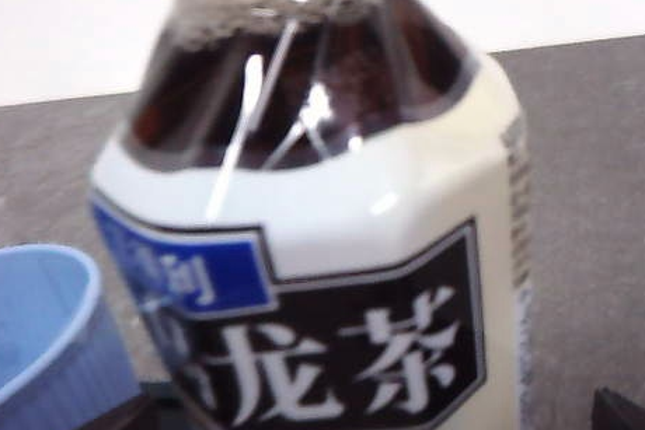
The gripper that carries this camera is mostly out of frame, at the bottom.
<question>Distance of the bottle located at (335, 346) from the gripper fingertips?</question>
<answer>50 millimeters</answer>
